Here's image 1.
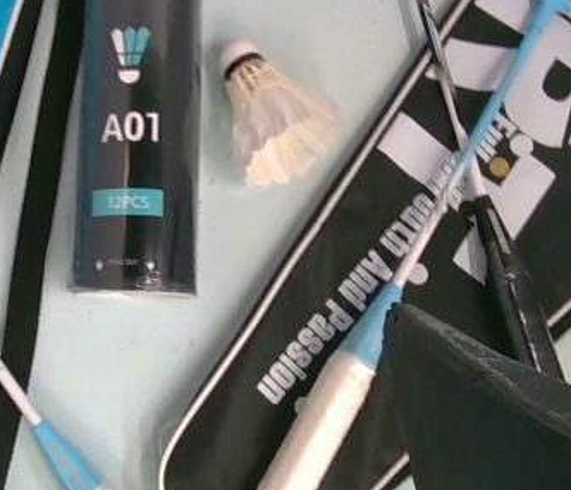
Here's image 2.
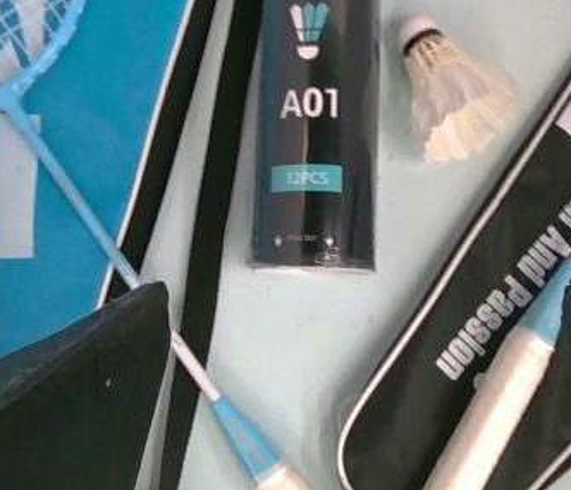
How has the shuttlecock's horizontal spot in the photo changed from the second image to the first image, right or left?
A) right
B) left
B
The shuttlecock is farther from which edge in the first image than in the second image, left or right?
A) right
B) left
A
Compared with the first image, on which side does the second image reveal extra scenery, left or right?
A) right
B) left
B
